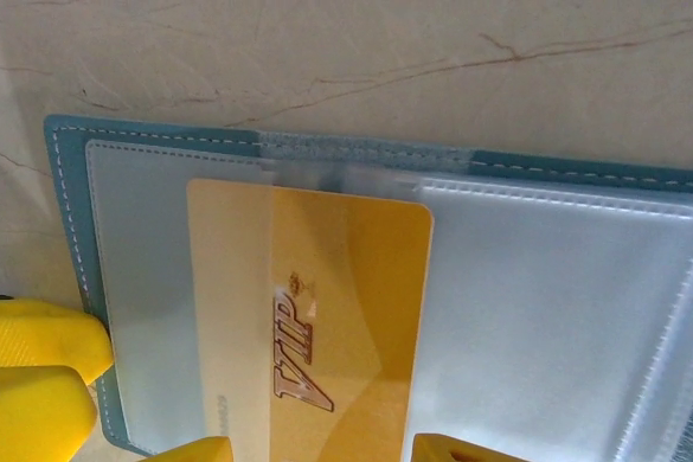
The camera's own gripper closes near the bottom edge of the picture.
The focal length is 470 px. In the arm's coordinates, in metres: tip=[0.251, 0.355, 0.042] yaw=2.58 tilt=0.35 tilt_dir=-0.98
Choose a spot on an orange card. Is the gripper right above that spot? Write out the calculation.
Orange card: at (331, 355)
Going straight down, the gripper lands at: (343, 414)
Error right in the image: about -0.003 m
Error up in the image: about 0.015 m
Image right, in the arm's axes = (cos(yaw), sin(yaw)) = (cos(2.58), sin(2.58)) = (-0.846, 0.533)
Image up, in the arm's axes = (-sin(yaw), cos(yaw)) = (-0.533, -0.846)
Move = error right * image right + error up * image up = -0.003 * (-0.846, 0.533) + 0.015 * (-0.533, -0.846) = (-0.005, -0.014) m
New position = tip + move = (0.251, 0.355) + (-0.005, -0.014) = (0.246, 0.341) m
Distance to move = sqrt((-0.005)^2 + (-0.014)^2) = 0.015 m
Lined up (within 0.02 m)? 0.015 < 0.02, so yes
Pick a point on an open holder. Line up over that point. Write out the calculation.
Open holder: at (64, 178)
Going straight down, the gripper lands at: (343, 414)
Error right in the image: about -0.080 m
Error up in the image: about 0.051 m
Image right, in the arm's axes = (cos(yaw), sin(yaw)) = (cos(2.58), sin(2.58)) = (-0.846, 0.533)
Image up, in the arm's axes = (-sin(yaw), cos(yaw)) = (-0.533, -0.846)
Move = error right * image right + error up * image up = -0.080 * (-0.846, 0.533) + 0.051 * (-0.533, -0.846) = (0.040, -0.086) m
New position = tip + move = (0.251, 0.355) + (0.040, -0.086) = (0.291, 0.269) m
Distance to move = sqrt(0.040^2 + (-0.086)^2) = 0.095 m
Lined up before moving (within 0.02 m)? 0.095 >= 0.02, so no
